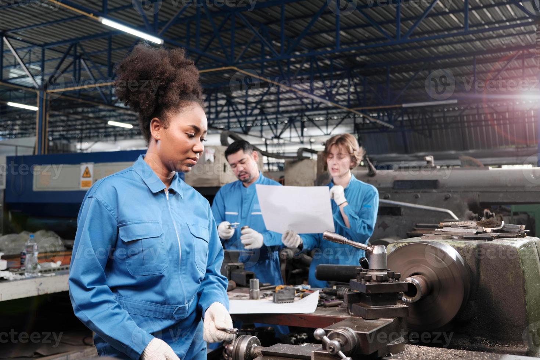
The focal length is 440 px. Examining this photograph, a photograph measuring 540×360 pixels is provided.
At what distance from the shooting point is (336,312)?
156cm

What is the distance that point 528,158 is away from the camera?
9.09 meters

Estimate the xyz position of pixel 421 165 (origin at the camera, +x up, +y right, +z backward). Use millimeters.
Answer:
(130, 1388, -4000)

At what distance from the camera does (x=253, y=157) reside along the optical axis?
8.38 ft

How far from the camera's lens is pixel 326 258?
2258 millimetres

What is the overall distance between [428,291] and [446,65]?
31.0 feet

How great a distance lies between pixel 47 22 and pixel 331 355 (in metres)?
8.05

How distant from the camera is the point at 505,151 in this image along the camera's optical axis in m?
9.90

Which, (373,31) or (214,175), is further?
(373,31)

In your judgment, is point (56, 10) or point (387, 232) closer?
point (387, 232)

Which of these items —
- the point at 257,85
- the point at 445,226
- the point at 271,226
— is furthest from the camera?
the point at 257,85

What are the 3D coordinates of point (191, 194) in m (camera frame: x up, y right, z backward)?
(-0.04, -0.22, -1.23)

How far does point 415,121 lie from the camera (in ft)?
43.4

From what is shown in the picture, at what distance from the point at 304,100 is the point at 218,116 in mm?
2557

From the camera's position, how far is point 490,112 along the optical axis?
11.8 meters

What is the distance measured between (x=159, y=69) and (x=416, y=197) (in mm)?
2878

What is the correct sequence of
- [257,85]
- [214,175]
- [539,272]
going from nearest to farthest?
1. [539,272]
2. [214,175]
3. [257,85]

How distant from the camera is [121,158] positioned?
364 centimetres

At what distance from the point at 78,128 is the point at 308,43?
36.0 feet

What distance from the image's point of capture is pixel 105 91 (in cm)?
1091

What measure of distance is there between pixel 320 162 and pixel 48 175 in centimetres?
253

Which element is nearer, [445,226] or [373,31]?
[445,226]

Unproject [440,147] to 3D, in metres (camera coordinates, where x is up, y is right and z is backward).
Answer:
(0.94, 4.99, -12.73)
